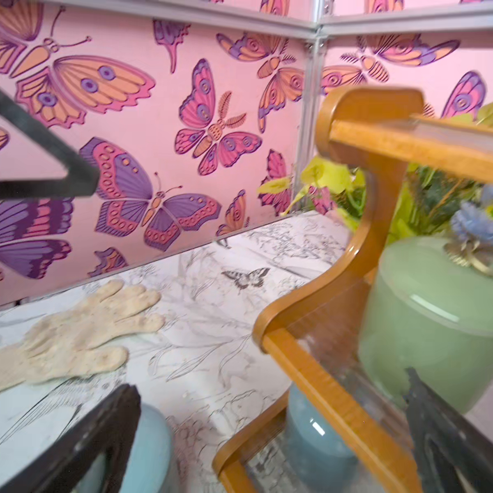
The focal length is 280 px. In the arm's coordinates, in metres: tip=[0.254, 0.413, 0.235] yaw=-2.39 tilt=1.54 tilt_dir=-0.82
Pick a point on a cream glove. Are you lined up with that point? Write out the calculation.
Cream glove: at (66, 337)
Where the gripper would land if lowered straight down: below the image
Gap right in the image ~ -0.262 m
Gap up in the image ~ 0.206 m
Image right, in the arm's axes = (cos(yaw), sin(yaw)) = (cos(-2.39), sin(-2.39)) = (-0.731, -0.683)
Image up, in the arm's axes = (-sin(yaw), cos(yaw)) = (0.683, -0.731)
Move = gap right * image right + gap up * image up = -0.262 * (-0.731, -0.683) + 0.206 * (0.683, -0.731) = (0.332, 0.028) m
Target = tip + move = (0.254, 0.413) + (0.332, 0.028) = (0.586, 0.441) m
Length of the move = sqrt(0.332**2 + 0.028**2) = 0.333 m
Lined up (within 0.02 m)? 0.333 >= 0.02, so no
